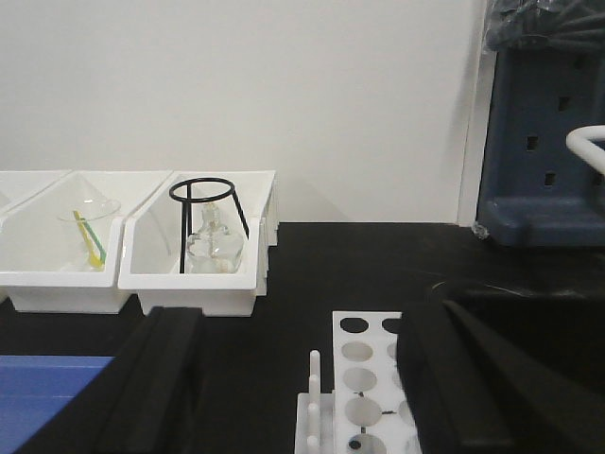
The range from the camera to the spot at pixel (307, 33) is 67.5 centimetres.
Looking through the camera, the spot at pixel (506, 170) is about 70.1 centimetres away.
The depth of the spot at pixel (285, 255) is 68.2 centimetres.
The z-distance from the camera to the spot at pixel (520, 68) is 64.3 centimetres.
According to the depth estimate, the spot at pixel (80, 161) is 78.0 centimetres from the camera.
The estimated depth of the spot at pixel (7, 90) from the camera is 74.1 centimetres.
